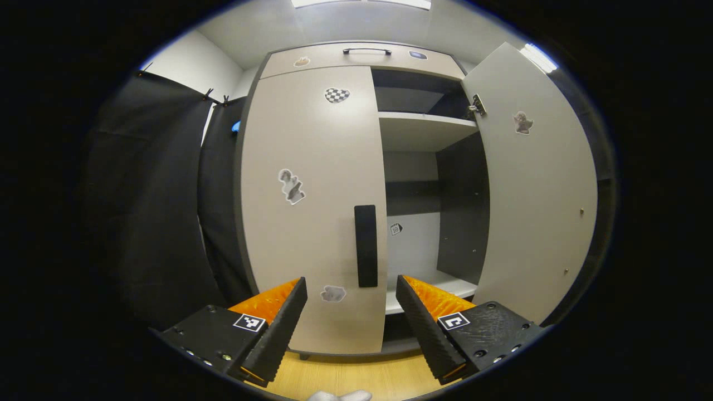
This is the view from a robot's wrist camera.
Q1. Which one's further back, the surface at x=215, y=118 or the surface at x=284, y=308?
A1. surface at x=215, y=118

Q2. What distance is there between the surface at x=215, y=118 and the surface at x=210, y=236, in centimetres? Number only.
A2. 73.3

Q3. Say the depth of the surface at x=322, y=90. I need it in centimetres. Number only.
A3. 27.2

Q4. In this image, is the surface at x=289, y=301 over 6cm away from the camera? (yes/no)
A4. yes

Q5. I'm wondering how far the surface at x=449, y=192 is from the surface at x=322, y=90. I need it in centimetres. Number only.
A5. 45.6

